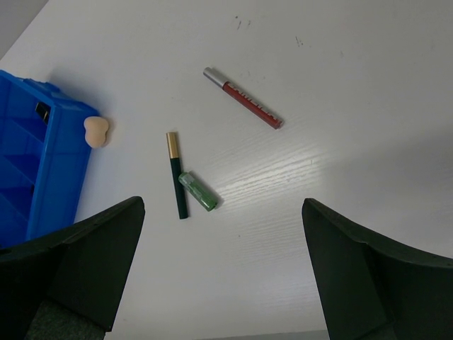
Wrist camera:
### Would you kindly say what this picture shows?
The picture shows a gripper's view of a pale surface with a few small slender items lying on it and a blue container at the left edge.

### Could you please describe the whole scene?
A pale, slightly marked surface fills most of the view, with two dark gripper fingers reaching in from the lower corners. A red stick-like item lies near the top middle, while a dark gold-ended one and a short green item lie close together below it to the left. A blue container with compartments sits at the left edge, with a small beige rounded object beside it.

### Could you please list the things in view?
In view are a red stick-like item with a silver end, a dark stick-like item with a gold end, a short green cylindrical item, a small beige object, a blue container and two dark gripper fingers.

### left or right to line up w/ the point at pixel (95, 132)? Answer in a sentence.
To center on the point at pixel (95, 132), the arm must translate left.

